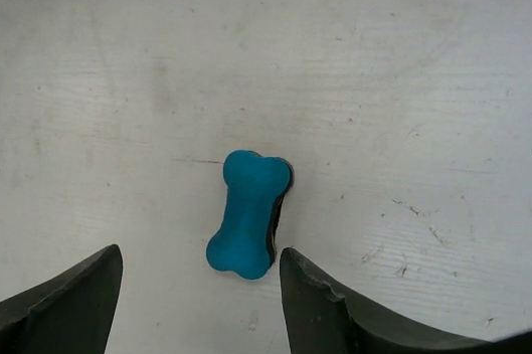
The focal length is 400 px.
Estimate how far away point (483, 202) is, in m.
0.210
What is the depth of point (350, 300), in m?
0.094
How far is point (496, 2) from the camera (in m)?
0.197
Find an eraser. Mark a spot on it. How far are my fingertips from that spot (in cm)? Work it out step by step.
Where the fingertips would meet: at (199, 255), depth ≈ 14.9 cm
Eraser: at (248, 215), depth ≈ 22.6 cm
Forward = object depth − fingertip depth = 22.6 − 14.9 = 7.7 cm
Right of the fingertips ≈ 2.5 cm
Down from the fingertips ≈ -1.4 cm
Total distance = √(forward² + right² + down²) = √(7.7² + 2.5² + (-1.4)²) = 8.2 cm
